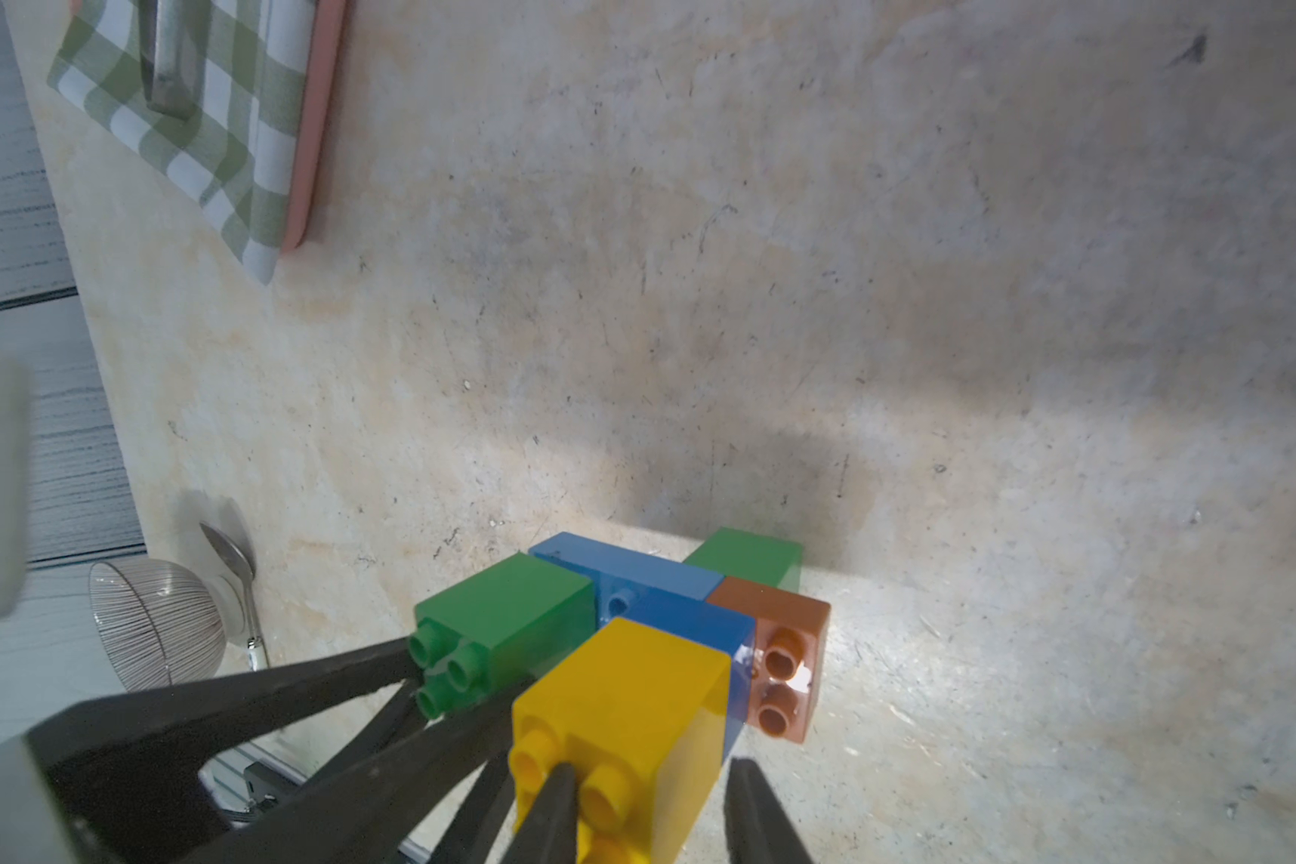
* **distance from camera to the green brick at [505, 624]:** 12 cm
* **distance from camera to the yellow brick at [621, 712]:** 9 cm
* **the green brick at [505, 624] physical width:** 3 cm
